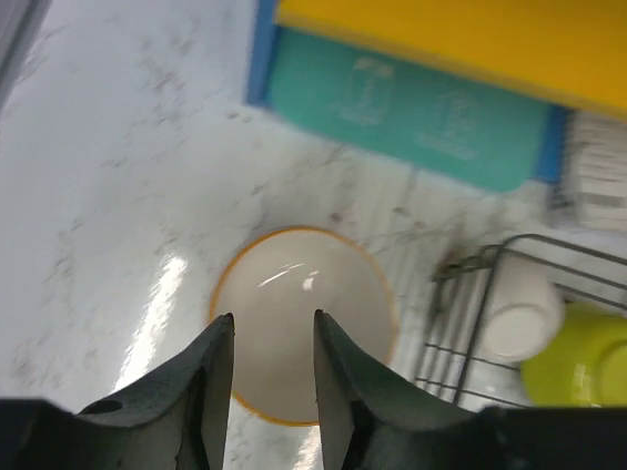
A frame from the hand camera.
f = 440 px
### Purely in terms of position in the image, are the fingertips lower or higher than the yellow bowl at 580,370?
higher

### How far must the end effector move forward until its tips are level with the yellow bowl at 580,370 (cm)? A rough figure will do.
7 cm

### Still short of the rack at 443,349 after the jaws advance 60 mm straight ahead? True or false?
true

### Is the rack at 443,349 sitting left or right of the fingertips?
right

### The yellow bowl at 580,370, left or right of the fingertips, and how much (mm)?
right 236 mm

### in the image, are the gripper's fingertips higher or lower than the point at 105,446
higher

